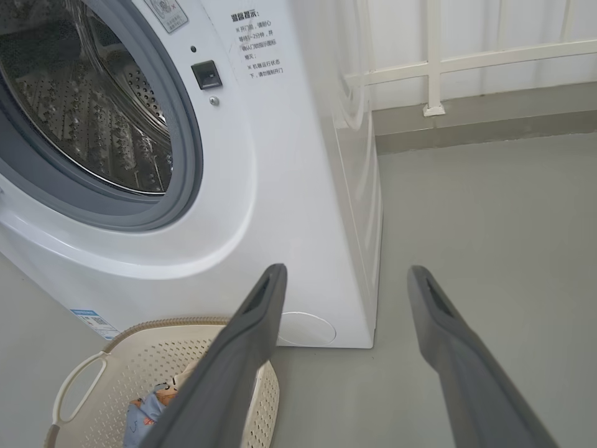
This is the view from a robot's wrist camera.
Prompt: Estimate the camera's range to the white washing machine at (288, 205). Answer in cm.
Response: 34.2

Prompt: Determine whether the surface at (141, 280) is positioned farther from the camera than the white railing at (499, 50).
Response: no

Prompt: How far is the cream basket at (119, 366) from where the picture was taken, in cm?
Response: 52.7

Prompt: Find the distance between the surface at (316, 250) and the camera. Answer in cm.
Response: 37.6

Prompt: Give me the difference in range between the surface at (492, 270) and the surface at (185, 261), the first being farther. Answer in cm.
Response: 8.3

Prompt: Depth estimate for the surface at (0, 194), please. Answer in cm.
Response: 47.2

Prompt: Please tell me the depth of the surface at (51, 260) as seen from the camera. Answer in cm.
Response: 52.9

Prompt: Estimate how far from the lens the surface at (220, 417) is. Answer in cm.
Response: 6.1

